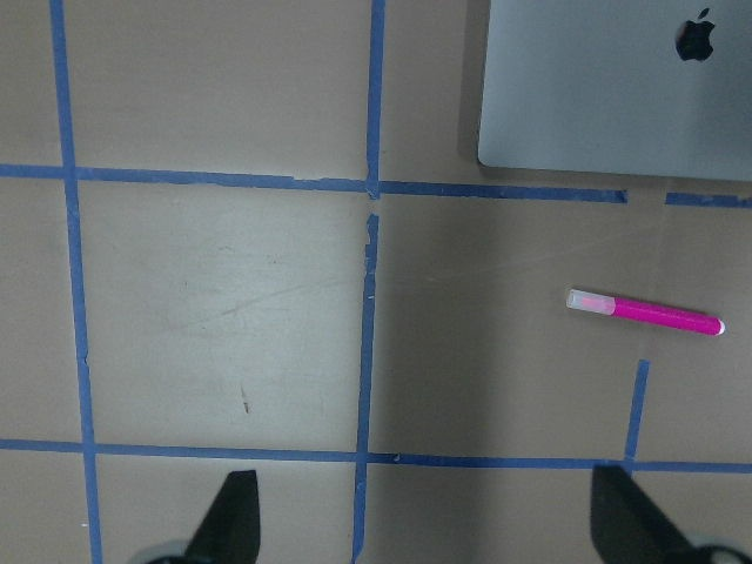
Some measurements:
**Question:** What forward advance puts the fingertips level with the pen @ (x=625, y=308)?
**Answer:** 29 cm

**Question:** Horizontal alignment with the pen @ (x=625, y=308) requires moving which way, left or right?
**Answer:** right

